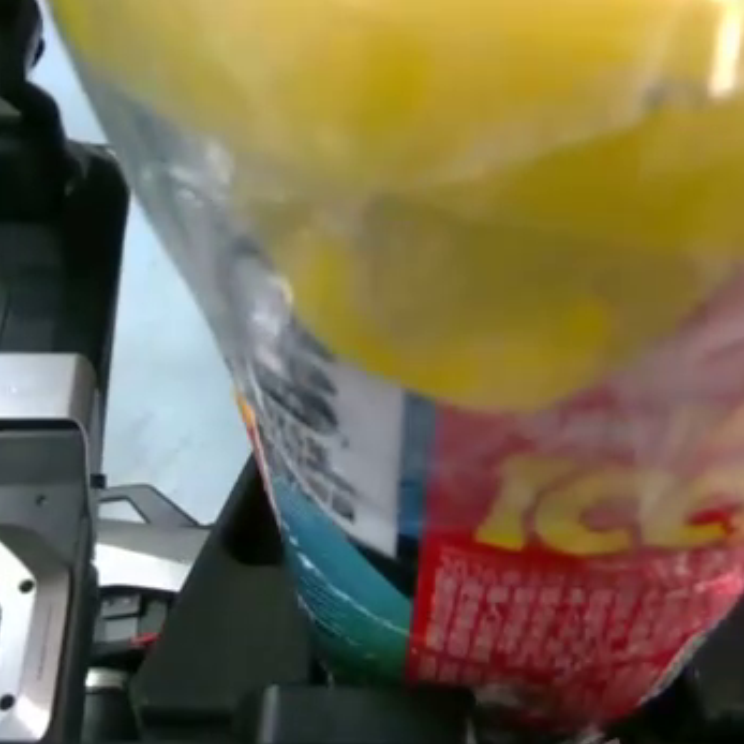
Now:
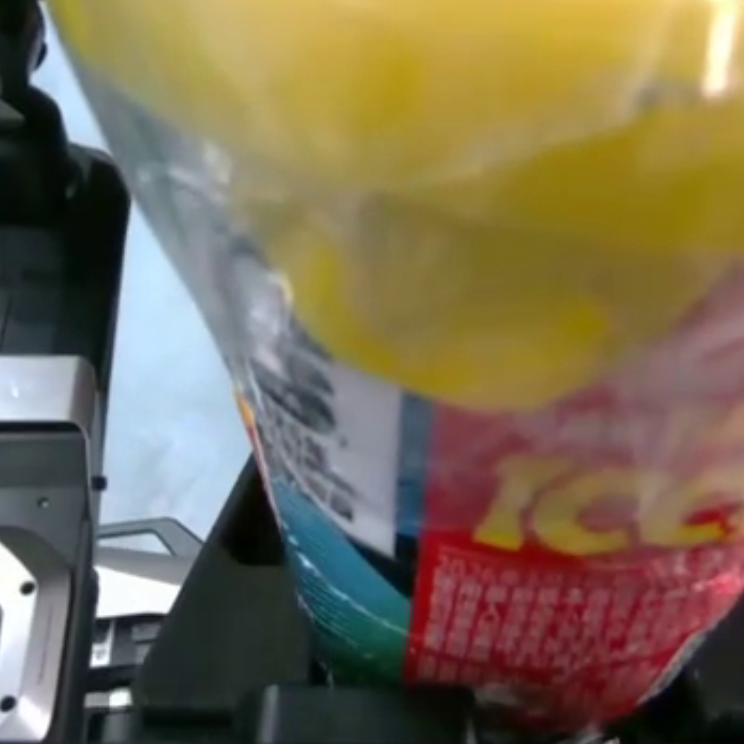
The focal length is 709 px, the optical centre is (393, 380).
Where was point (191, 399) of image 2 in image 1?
[176, 370]
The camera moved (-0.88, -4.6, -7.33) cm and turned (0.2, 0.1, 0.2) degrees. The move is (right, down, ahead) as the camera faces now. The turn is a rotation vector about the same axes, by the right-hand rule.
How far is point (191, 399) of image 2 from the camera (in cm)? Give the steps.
In image 1: (176, 370)
Lens distortion: small
Without the rotation = (176, 370) rotated by (-0.2, -0.1, -0.2) degrees = (175, 373)
Disparity in y = 373 - 399 = -26 px
Pixels from centre = 373 - 380 = -7 px
Depth = (focal length · move down - pixels from centre · move ahead) / disparity = (709 · (-4.6) - (-7) · (-7.33)) / (-26) = (-3261.4 - 51.31) / (-26) = -3312.71 / (-26) = 127.4 cm
